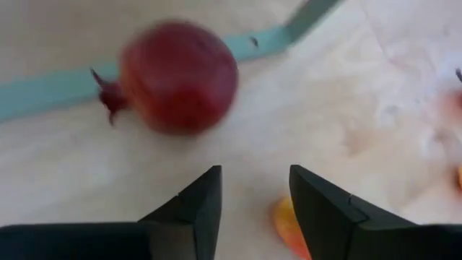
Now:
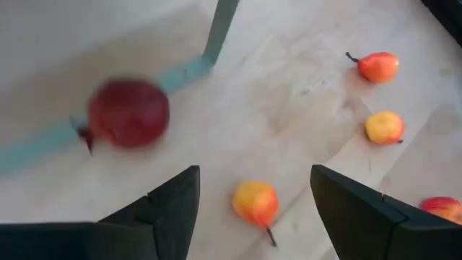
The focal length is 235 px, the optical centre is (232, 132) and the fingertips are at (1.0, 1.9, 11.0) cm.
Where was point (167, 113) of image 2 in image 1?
[234, 91]
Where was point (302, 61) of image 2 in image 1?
[397, 67]
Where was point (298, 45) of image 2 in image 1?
[396, 46]
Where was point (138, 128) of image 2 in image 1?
[193, 104]
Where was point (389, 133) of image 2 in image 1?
out of view
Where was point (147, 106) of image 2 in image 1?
[213, 74]
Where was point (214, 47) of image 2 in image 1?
[304, 20]
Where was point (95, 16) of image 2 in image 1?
out of view
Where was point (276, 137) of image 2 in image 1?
[349, 159]
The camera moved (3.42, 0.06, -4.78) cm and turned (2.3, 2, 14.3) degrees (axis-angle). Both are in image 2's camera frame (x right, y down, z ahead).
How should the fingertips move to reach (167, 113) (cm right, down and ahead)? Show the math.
Same point in image 1: (234, 91)
Lens distortion: small
Without the rotation = (234, 91) rotated by (-2.3, -2, -14.3) degrees = (217, 102)
Shift in x = 217 − 167 = 50 px
Pixels from centre = 217 − 232 = -15 px
Depth = (focal length × move right − pixels from centre × move ahead) ÷ shift = (235 × 3.42 − (-15) × (-4.78)) ÷ 50 = (803.7 − 71.7) ÷ 50 = 732 ÷ 50 = 14.6 cm
Right of the camera = (x − centre x) × depth ÷ focal length = (167 − 232) × 14.6 ÷ 235 = -4.0 cm
Down from the camera = (y − centre y) × depth ÷ focal length = (113 − 132) × 14.6 ÷ 235 = -1.2 cm
Offset = (right, down, depth) − fingertips = (-4.0, -1.2, 14.6) − (1.0, 1.9, 11.0) = (-5.0, -3.1, 3.6) cm
Between the fingers? no
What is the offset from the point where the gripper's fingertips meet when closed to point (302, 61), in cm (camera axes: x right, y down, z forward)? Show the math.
Same point in image 1: (397, 67)
Lens distortion: small
Without the rotation = (397, 67) rotated by (-2.3, -2, -14.3) degrees = (364, 42)
Shift in x = 364 − 302 = 62 px
Pixels from centre = 364 − 232 = 132 px
Depth = (focal length × move right − pixels from centre × move ahead) ÷ shift = (235 × 3.42 − 132 × (-4.78)) ÷ 62 = (803.7 − (-630.96)) ÷ 62 = 1434.66 ÷ 62 = 23.1 cm
Right of the camera = (x − centre x) × depth ÷ focal length = (302 − 232) × 23.1 ÷ 235 = 6.9 cm
Down from the camera = (y − centre y) × depth ÷ focal length = (61 − 132) × 23.1 ÷ 235 = -7.0 cm
Offset = (right, down, depth) − fingertips = (6.9, -7.0, 23.1) − (1.0, 1.9, 11.0) = (5.9, -8.9, 12.1) cm
Between the fingers? no
